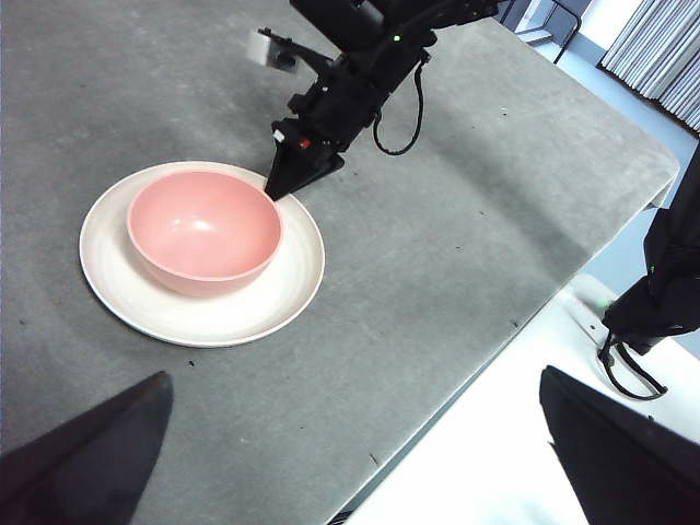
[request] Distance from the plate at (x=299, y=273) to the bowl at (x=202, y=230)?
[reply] ~3.9 in.
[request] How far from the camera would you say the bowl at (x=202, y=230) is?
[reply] ~18.4 in.
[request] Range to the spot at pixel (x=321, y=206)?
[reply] ~21.2 in.
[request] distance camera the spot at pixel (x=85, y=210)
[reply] ~17.6 in.
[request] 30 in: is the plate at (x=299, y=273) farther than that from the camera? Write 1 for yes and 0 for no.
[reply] 0
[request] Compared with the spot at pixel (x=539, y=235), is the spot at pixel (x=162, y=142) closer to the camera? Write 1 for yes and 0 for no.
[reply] 1
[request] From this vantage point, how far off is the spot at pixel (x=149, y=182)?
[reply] ~16.8 in.
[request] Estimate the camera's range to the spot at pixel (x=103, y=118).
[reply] ~20.5 in.
